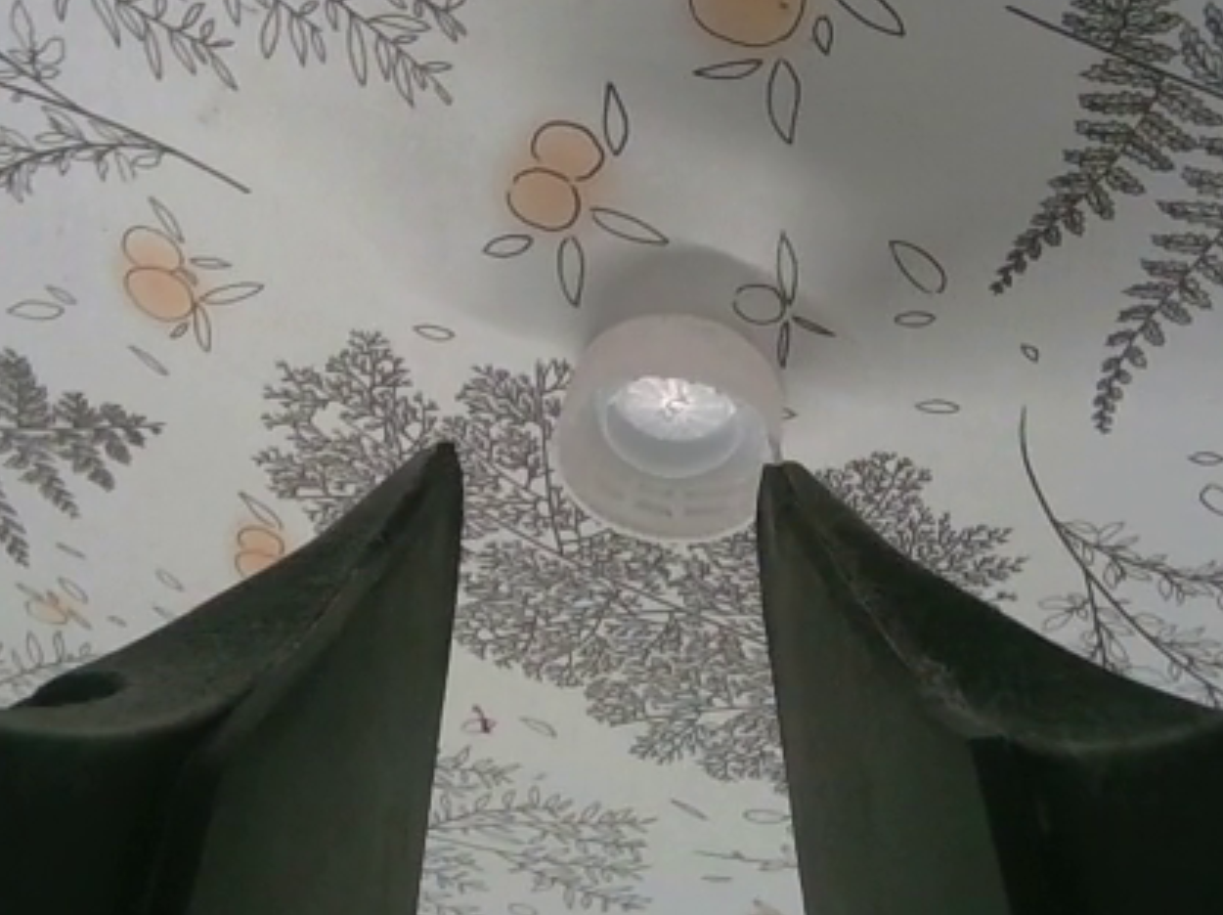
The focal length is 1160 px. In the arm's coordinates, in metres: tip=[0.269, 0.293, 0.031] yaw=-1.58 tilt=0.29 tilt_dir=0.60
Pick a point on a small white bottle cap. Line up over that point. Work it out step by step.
Small white bottle cap: pixel (676, 423)
Going straight down, the gripper lands at: (628, 400)
Error right in the picture ≈ 0.007 m
Error up in the picture ≈ -0.004 m
Picture right, in the arm's axes = (cos(yaw), sin(yaw)) = (cos(-1.58), sin(-1.58)) = (-0.009, -1.000)
Picture up, in the arm's axes = (-sin(yaw), cos(yaw)) = (1.000, -0.009)
Move = error right × picture right + error up × picture up = 0.007 × (-0.009, -1.000) + (-0.004) × (1.000, -0.009) = (-0.004, -0.007) m
Target = tip + move = (0.269, 0.293) + (-0.004, -0.007) = (0.265, 0.286) m
Distance to move = √((-0.004)² + (-0.007)²) = 0.008 m
Lined up before the move (within 0.02 m)? 0.008 < 0.02, so yes
